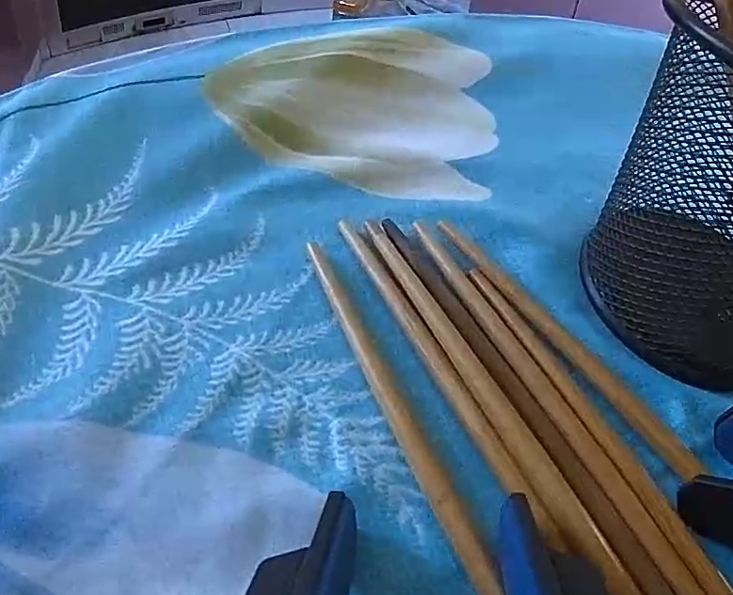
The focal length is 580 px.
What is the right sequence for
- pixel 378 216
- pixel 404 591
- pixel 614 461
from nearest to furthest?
pixel 404 591 → pixel 614 461 → pixel 378 216

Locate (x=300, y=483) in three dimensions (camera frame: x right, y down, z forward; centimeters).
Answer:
(-1.6, 4.2, 12.7)

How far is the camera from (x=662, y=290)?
148 millimetres

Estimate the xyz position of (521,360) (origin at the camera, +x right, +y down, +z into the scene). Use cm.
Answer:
(4.2, 1.7, 15.3)

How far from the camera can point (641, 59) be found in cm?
29.7

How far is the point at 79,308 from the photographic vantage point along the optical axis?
0.514 ft

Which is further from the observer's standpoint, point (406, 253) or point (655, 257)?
point (406, 253)

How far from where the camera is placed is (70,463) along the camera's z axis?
0.125 meters

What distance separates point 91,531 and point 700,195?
168mm

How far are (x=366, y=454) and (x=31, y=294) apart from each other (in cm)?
11.4

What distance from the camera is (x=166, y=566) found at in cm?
11.1

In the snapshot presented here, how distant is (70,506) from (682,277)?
0.548 feet

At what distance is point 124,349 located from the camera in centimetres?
14.7

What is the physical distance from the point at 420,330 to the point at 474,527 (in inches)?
2.25

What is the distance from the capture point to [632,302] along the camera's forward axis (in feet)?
0.514

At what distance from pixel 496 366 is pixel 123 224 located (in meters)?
0.127

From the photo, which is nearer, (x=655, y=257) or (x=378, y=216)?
(x=655, y=257)

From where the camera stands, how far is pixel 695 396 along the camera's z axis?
0.488ft

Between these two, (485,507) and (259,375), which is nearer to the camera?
(485,507)

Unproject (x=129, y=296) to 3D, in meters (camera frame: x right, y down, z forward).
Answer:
(-0.070, -0.002, 0.161)

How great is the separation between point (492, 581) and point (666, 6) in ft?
0.470

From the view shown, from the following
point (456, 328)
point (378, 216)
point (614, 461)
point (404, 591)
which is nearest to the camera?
point (404, 591)

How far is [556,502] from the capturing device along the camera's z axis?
0.123 metres
